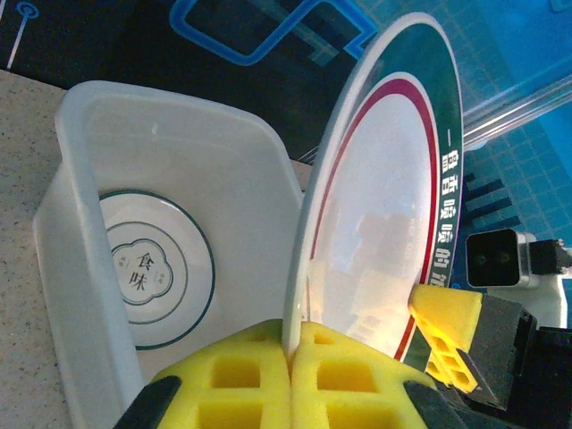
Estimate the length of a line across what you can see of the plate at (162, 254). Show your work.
True size ≈ 17.7 cm
Edge pixels: (146, 192), (181, 337)
Apparent size = √((181 − 146)² + (337 − 192)²) = 149 px
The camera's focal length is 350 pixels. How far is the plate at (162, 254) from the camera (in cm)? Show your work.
Depth = focal length × true size / apparent size = 350 × 17.7 / 149 = 41.6 cm
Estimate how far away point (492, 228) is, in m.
0.748
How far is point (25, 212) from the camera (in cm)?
34.5
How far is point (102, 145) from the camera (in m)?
0.298
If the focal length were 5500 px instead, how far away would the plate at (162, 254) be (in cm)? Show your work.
Depth = focal length × true size / apparent size = 5500 × 17.7 / 149 = 653.4 cm
